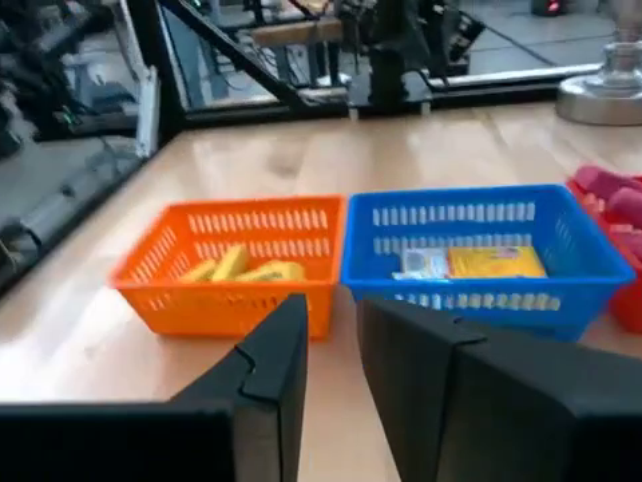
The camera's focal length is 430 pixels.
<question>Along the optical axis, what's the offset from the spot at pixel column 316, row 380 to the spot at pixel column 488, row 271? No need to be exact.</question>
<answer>0.05 metres</answer>
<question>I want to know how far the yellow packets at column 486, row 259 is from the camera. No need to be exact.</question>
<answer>0.33 metres</answer>
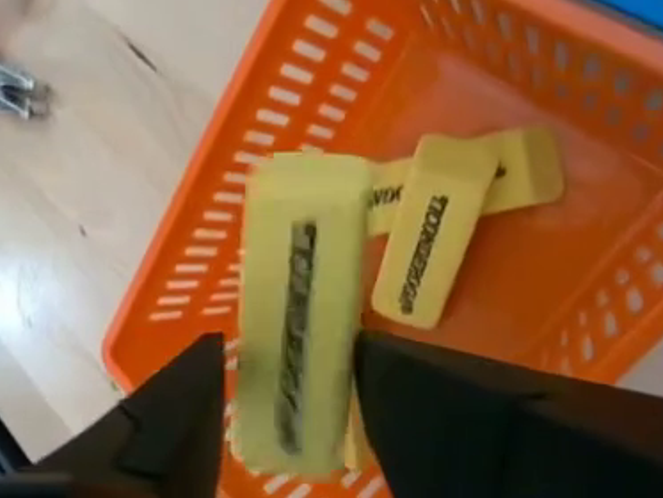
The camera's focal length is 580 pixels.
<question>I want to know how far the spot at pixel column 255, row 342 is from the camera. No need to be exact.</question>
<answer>0.10 metres</answer>
